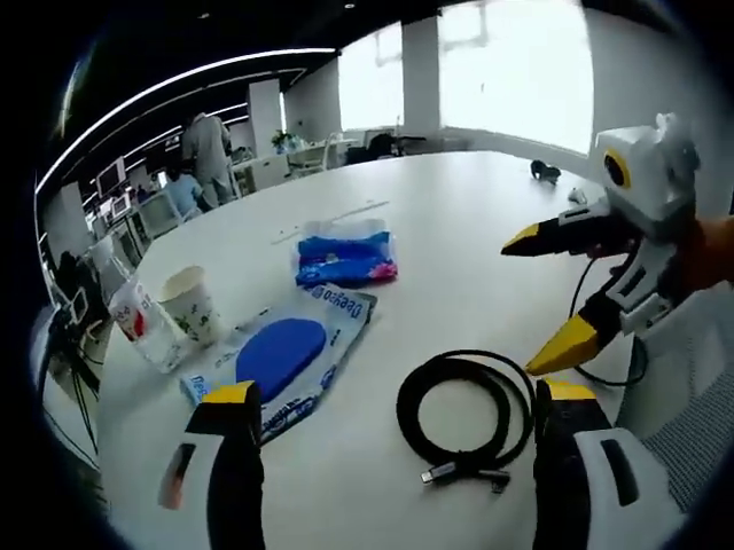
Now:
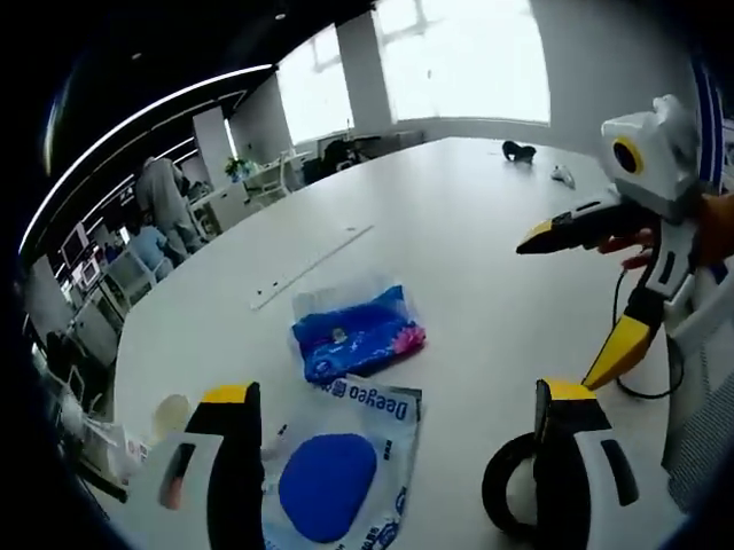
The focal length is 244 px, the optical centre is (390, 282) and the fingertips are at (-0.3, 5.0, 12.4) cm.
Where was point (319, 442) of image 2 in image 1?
[287, 323]
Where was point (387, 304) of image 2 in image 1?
[374, 244]
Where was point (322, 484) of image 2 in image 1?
[276, 351]
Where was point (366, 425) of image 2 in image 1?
[328, 319]
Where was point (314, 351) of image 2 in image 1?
[309, 265]
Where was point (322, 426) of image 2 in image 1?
[295, 313]
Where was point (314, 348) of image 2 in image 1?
[310, 264]
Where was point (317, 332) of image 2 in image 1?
[316, 252]
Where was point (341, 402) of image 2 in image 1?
[316, 302]
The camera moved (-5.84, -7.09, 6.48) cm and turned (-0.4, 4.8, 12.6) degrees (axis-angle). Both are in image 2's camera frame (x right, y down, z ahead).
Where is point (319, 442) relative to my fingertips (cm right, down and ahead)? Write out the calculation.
Same point in image 1: (287, 323)
Lens distortion: too large to triangulate
Depth by eye ≈ 17.1 cm
Right of the camera ≈ -6.2 cm
Down from the camera ≈ 13.9 cm
From the fingertips = (right, down, depth) - fingertips = (-6.2, 13.9, 17.1) - (-0.3, 5.0, 12.4) = (-5.9, 8.9, 4.7) cm
Would the fingertips close on that exact spot? no
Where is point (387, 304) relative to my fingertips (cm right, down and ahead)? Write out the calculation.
Same point in image 1: (374, 244)
Lens distortion: small
With the camera's turn undone = (374, 244) rotated by (0.4, -4.8, -12.6) degrees = (345, 249)
Shift in y = 249 - 304 = -55 px
Pixels from centre = 249 - 282 = -33 px
Depth = (focal length × move down - pixels from centre × move ahead) / shift = (244 × (-7.09) - (-33) × 6.48) / (-55) = (-1729.96 - (-213.84)) / (-55) = -1516.12 / (-55) = 27.6 cm
Right of the camera = (x - centre x) × depth / focal length = (387 - 390) × 27.6 / 244 = -0.3 cm
Down from the camera = (y - centre y) × depth / focal length = (304 - 282) × 27.6 / 244 = 2.5 cm
From the fingertips = (right, down, depth) - fingertips = (-0.3, 2.5, 27.6) - (-0.3, 5.0, 12.4) = (0.0, -2.5, 15.2) cm
Would the fingertips close on that exact spot? no
